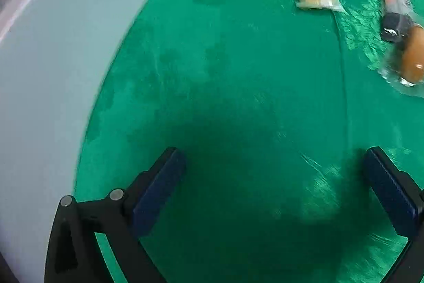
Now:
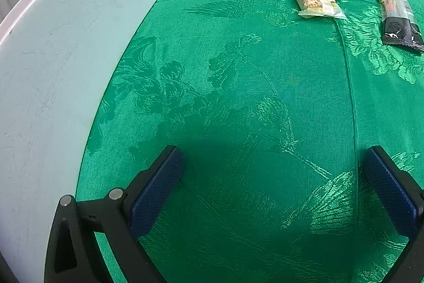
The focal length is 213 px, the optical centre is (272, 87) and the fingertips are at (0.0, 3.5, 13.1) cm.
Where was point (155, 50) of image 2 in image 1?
[153, 39]
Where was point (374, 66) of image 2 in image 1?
[370, 60]
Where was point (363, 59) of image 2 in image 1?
[359, 53]
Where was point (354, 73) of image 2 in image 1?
[349, 67]
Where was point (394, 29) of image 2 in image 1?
[393, 25]
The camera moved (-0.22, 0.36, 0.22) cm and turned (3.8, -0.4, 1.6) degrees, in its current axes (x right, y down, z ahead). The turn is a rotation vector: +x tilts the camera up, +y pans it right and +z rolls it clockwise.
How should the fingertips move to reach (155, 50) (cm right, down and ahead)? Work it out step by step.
In image 1: (153, 39)
Lens distortion: too large to triangulate
Depth: about 16.1 cm
Right of the camera: about -10.1 cm
Down from the camera: about -3.1 cm
From the fingertips = (right, down, depth) - fingertips = (-10.1, -3.1, 16.1) - (0.0, 3.5, 13.1) = (-10.1, -6.6, 3.0) cm
Would the fingertips close on that exact spot? no
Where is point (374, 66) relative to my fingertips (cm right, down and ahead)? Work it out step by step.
In image 1: (370, 60)
Lens distortion: too large to triangulate
Depth: about 15.0 cm
Right of the camera: about 7.9 cm
Down from the camera: about -1.6 cm
From the fingertips = (right, down, depth) - fingertips = (7.9, -1.6, 15.0) - (0.0, 3.5, 13.1) = (7.9, -5.1, 1.9) cm
Would the fingertips close on that exact spot? no
